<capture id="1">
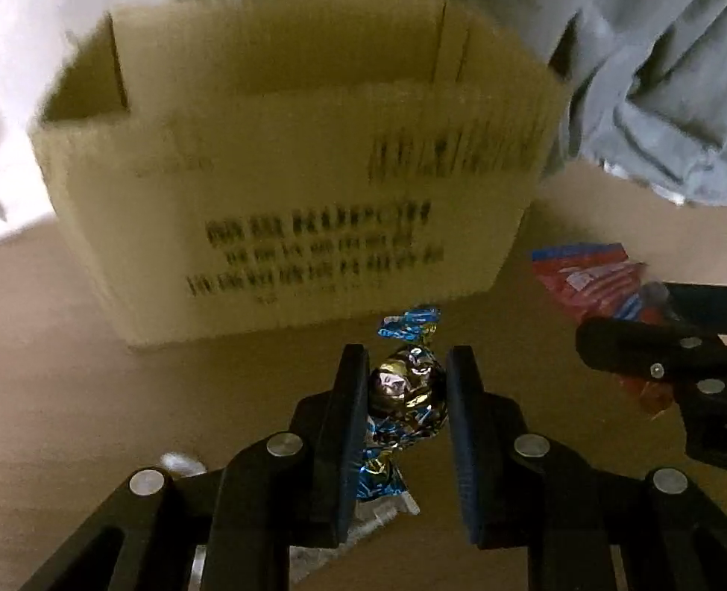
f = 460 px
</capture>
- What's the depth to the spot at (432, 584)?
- Looks like 180 millimetres.
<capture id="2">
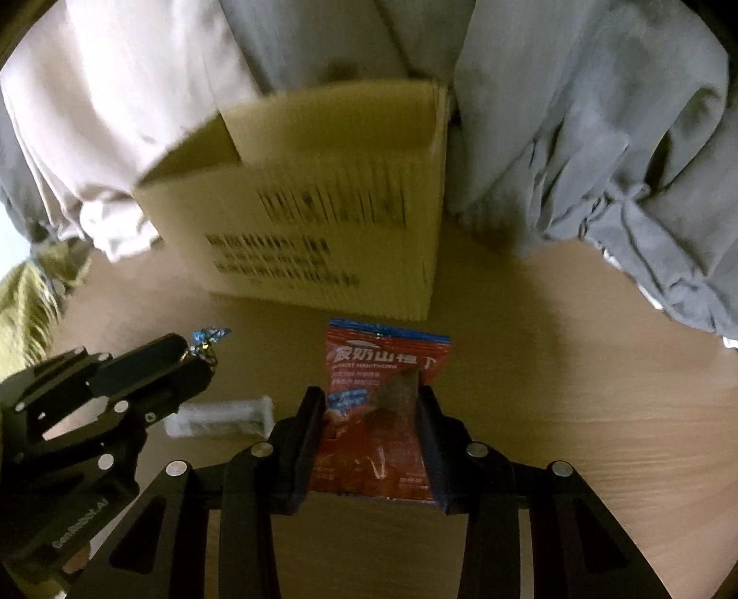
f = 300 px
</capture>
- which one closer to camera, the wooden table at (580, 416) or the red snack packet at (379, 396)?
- That's the red snack packet.
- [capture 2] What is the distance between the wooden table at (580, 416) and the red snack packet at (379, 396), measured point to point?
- Just about 183 millimetres.
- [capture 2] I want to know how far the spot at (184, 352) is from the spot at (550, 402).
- 239 millimetres or so.
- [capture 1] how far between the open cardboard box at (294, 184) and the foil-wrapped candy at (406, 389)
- Somewhere around 101 millimetres.
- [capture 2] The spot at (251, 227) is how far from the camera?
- Somewhere near 180 millimetres.
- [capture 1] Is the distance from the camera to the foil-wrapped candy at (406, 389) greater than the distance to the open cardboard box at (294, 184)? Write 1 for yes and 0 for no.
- 0
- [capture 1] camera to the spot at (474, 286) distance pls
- It's 278 millimetres away.
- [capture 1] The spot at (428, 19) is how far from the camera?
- About 266 millimetres.
